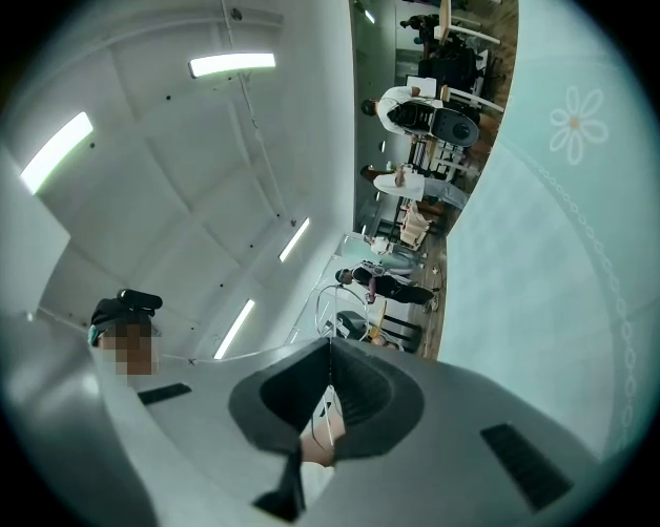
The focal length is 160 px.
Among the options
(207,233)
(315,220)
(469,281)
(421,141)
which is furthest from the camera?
(315,220)

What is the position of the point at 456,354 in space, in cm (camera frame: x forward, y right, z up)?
(32.1, 33.4, -24.1)

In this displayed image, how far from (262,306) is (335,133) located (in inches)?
165.24

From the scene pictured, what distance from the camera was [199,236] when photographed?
2.242 m

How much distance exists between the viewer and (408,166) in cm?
231.7

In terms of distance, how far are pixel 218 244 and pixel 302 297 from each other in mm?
2189

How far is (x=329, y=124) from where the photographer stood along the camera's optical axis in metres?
2.552

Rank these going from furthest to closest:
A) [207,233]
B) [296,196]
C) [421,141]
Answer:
[296,196] → [207,233] → [421,141]

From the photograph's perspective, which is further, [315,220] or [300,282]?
[315,220]

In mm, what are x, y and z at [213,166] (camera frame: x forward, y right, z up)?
(2030, -1908, 1596)

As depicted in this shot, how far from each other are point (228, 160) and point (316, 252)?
3010mm

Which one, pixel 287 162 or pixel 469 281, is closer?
pixel 469 281

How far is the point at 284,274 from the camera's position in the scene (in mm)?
4129

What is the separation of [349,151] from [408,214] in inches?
70.63

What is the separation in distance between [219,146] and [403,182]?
9.452 feet

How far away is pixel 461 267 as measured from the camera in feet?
1.487

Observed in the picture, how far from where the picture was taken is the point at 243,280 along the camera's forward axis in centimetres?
329.6

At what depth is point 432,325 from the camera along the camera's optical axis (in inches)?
74.35

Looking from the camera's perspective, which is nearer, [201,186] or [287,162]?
[201,186]

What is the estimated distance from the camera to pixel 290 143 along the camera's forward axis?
3127 mm

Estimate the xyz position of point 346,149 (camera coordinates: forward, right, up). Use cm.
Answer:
(288.6, 33.7, 237.3)

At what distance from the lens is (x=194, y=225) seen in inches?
83.19

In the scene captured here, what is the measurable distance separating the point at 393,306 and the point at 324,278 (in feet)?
5.922
